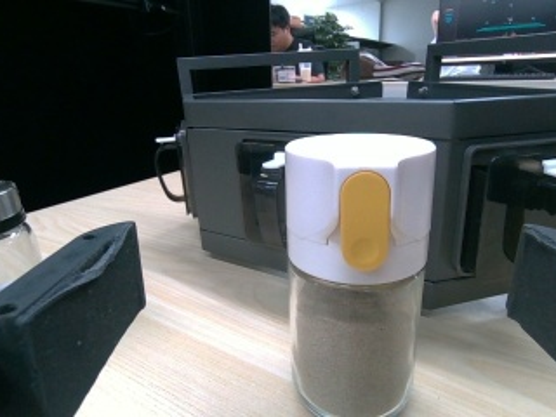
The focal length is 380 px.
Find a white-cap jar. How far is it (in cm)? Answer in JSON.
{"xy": [358, 268], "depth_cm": 12.3}
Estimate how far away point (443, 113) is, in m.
0.196
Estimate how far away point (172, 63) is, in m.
1.612
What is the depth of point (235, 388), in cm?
19.4
